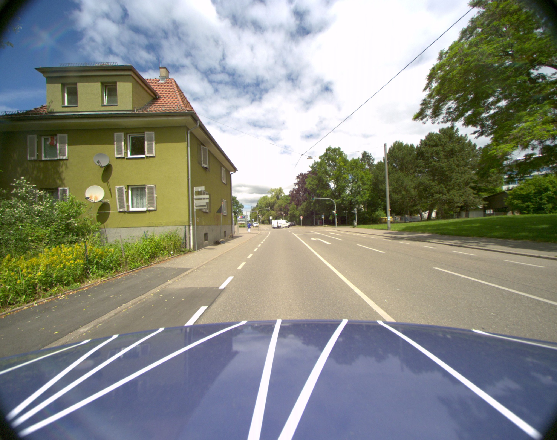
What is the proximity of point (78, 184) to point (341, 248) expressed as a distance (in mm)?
14194

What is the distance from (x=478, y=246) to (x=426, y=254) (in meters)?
3.77

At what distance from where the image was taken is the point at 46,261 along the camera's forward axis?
15.5 ft

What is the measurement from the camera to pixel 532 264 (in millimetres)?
6642

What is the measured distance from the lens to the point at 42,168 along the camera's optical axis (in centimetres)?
997

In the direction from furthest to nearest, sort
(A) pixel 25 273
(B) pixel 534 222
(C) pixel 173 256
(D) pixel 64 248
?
(B) pixel 534 222, (C) pixel 173 256, (D) pixel 64 248, (A) pixel 25 273

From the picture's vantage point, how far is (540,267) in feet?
20.5

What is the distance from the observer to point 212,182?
45.0 feet

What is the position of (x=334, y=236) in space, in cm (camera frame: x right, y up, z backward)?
(540, -140, -1919)

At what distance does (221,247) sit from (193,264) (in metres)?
5.22

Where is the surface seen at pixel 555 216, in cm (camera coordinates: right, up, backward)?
(2457, 55, -1740)

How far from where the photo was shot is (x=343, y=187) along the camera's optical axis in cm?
4253

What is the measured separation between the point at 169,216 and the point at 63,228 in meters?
3.77

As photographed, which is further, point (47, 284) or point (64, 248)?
point (64, 248)

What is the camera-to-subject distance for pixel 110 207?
9.95 m

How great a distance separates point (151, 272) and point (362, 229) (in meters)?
26.8

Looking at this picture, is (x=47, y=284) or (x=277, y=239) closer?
(x=47, y=284)

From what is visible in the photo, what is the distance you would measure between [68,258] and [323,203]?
45.7 metres

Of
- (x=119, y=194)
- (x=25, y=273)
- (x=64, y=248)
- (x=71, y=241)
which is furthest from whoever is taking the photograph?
(x=119, y=194)

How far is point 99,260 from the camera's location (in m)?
5.71

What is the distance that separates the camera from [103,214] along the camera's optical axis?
384 inches

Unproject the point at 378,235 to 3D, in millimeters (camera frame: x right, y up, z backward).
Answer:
(9326, -1225, -18443)

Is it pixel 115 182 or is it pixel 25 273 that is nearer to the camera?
pixel 25 273
